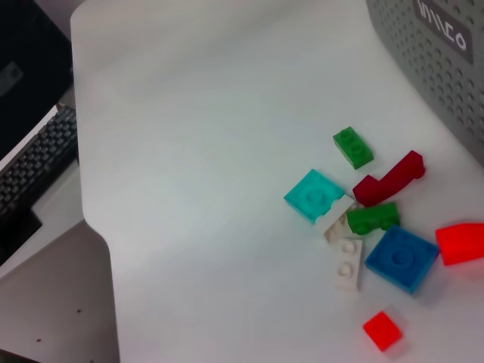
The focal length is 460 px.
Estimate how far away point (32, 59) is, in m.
0.716
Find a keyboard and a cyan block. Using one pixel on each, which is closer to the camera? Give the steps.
Keyboard: pixel (30, 162), depth: about 84.1 cm
Cyan block: pixel (317, 193), depth: about 33.0 cm
Compare the depths: 33.0 < 84.1
Answer: cyan block
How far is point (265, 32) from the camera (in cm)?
47.4
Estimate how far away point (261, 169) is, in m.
0.379
